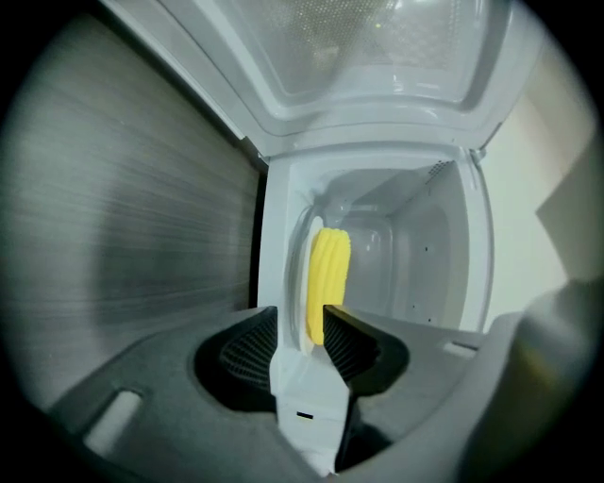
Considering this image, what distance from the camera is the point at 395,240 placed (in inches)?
12.31

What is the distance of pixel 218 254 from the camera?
107 mm

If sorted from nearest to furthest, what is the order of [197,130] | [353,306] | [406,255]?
[197,130], [406,255], [353,306]

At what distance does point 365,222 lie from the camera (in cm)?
35.6

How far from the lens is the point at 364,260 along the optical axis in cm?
35.2

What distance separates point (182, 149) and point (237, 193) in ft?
0.198

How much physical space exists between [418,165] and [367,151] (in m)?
0.061

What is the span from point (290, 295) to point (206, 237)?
9.8cm

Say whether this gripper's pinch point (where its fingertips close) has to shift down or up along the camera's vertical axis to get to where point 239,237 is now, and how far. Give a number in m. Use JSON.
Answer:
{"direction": "up", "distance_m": 0.056}

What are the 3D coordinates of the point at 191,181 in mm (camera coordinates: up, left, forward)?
(40, 76, 80)

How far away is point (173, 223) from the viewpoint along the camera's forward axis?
71 mm

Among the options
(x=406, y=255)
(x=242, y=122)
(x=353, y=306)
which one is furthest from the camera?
(x=353, y=306)

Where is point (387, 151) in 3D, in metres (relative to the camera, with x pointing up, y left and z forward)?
(0.087, -0.084, 0.114)

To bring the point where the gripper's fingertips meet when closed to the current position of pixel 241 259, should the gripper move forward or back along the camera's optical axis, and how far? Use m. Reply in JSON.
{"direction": "forward", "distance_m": 0.022}

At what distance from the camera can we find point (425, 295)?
18.7cm

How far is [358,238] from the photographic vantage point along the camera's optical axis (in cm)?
36.3

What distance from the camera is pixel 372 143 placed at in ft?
0.363

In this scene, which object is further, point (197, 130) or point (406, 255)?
point (406, 255)

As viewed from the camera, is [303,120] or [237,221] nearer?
[303,120]

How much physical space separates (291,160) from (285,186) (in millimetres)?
30

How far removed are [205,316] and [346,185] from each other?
0.262m

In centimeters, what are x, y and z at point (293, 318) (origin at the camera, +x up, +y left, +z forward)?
(-8.5, 0.9, 14.2)

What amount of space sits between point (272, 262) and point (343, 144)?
135mm

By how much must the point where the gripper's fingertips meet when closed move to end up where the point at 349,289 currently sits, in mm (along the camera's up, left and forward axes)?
(-80, -121, 252)

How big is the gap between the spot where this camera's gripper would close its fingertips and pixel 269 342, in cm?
4.4

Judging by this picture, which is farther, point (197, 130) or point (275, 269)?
point (275, 269)

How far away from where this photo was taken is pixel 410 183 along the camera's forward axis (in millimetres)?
168
